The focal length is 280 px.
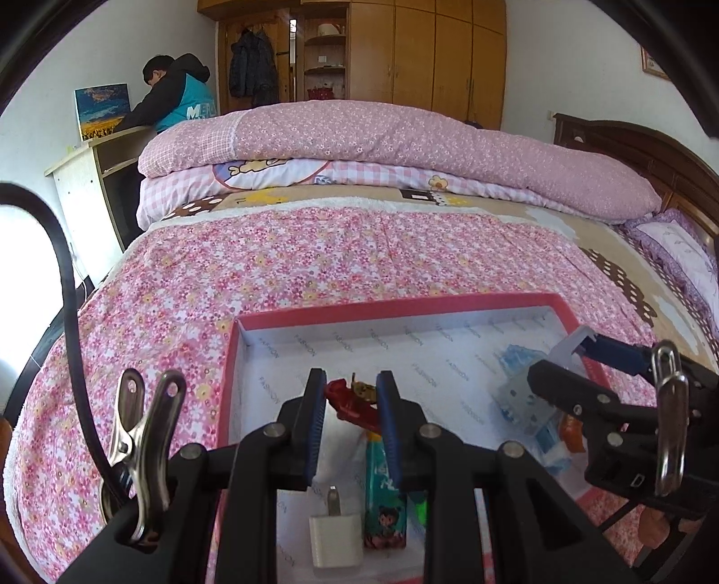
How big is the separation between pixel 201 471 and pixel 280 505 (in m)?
0.090

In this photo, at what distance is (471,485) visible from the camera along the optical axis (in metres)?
0.054

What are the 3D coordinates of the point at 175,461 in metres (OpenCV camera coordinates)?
(-0.052, 0.046, 0.061)

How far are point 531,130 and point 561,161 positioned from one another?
1812 mm

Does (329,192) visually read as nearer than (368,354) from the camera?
No

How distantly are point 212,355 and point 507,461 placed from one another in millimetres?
196

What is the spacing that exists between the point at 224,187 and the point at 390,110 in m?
0.451

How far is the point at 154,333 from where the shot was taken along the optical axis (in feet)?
0.708

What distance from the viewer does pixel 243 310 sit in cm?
23.2

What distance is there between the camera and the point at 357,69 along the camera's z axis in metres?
1.812

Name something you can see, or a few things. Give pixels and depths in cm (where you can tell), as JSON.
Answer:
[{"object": "white plug adapter", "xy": [335, 541], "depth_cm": 9.5}, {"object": "dark wooden headboard", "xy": [647, 148]}, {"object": "folded pink quilt", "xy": [405, 144], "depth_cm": 53.0}, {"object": "pink-rimmed white tray", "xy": [396, 307], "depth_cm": 19.3}, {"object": "person", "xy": [180, 99], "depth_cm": 85.3}, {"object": "green tube", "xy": [382, 499], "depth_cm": 12.1}]

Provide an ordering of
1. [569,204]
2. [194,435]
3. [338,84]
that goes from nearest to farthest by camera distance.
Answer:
1. [194,435]
2. [569,204]
3. [338,84]

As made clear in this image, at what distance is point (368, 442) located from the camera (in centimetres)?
14.6

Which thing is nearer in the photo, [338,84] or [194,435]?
[194,435]

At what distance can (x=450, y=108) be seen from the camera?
2061 millimetres

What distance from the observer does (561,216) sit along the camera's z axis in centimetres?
60.7

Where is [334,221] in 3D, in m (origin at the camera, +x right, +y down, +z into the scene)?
(-0.019, -0.119, 0.373)

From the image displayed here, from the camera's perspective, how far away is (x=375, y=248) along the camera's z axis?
1.083ft
